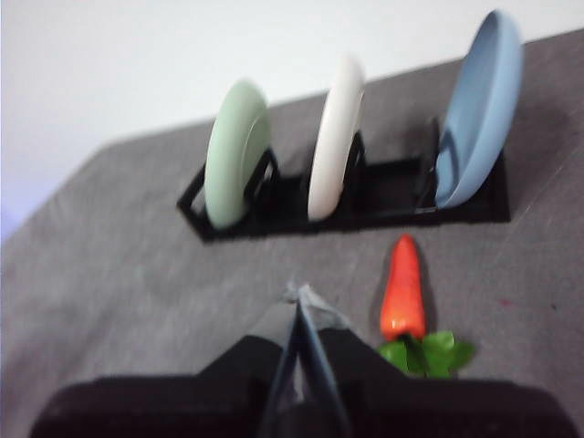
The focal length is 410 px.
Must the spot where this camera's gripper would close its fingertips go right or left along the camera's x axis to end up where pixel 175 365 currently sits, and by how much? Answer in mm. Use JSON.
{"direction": "left", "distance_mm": 136}

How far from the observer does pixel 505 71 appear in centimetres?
32.6

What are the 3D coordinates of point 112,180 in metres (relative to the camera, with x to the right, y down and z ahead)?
(-0.405, -0.082, 0.897)

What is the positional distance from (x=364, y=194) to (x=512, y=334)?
9.93 inches

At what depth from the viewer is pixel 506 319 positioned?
1.180ft

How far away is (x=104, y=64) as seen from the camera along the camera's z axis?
3.017 feet

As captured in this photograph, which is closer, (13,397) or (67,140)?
(13,397)

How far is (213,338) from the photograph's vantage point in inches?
18.25

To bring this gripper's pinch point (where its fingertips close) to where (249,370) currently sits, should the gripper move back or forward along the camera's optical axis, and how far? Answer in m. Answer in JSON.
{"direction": "back", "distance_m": 0.053}

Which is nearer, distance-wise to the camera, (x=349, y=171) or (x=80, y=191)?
(x=349, y=171)

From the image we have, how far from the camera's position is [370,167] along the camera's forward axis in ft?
1.849

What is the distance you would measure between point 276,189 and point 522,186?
1.053 feet

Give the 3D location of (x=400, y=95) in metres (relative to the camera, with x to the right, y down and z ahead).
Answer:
(0.175, -0.212, 0.715)

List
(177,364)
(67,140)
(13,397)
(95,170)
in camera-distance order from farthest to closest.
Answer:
(67,140)
(95,170)
(13,397)
(177,364)

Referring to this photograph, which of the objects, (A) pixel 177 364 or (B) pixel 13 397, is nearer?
(A) pixel 177 364

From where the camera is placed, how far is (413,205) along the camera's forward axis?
0.480 meters

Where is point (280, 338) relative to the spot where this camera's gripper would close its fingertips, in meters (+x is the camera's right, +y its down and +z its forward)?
(-0.004, 0.002, -0.038)

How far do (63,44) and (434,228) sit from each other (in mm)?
893

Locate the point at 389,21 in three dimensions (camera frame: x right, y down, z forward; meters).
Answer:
(0.157, -0.344, 0.723)

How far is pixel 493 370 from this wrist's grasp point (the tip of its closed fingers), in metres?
0.272

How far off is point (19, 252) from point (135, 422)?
91.0 cm

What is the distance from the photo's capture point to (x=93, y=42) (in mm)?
886

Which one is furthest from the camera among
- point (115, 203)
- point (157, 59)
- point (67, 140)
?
point (67, 140)

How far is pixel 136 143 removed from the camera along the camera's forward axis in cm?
101.6

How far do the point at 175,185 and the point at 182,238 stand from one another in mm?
174

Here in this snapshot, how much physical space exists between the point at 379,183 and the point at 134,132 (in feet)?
2.419

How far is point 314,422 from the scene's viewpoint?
0.099m
